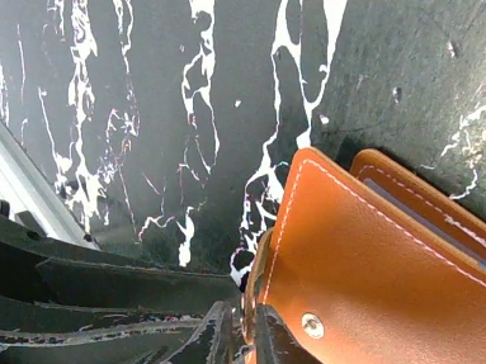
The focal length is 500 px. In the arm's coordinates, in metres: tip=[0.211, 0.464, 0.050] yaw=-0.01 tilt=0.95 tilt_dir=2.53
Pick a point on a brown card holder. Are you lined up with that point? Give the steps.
Brown card holder: at (400, 291)
Where the gripper would land, going straight down: (258, 311)
Offset right in the picture ≈ 0.039 m
Offset up in the picture ≈ 0.016 m
Picture right, in the arm's axes = (cos(yaw), sin(yaw)) = (cos(-0.01), sin(-0.01)) = (1.000, -0.010)
Picture up, in the arm's axes = (-sin(yaw), cos(yaw)) = (0.010, 1.000)
Move = offset right * picture right + offset up * picture up = 0.039 * (1.000, -0.010) + 0.016 * (0.010, 1.000) = (0.039, 0.016) m
Goal = tip + move = (0.211, 0.464) + (0.039, 0.016) = (0.250, 0.480) m
Distance to move = sqrt(0.039^2 + 0.016^2) = 0.042 m
Lined up (within 0.02 m)? 0.042 >= 0.02, so no
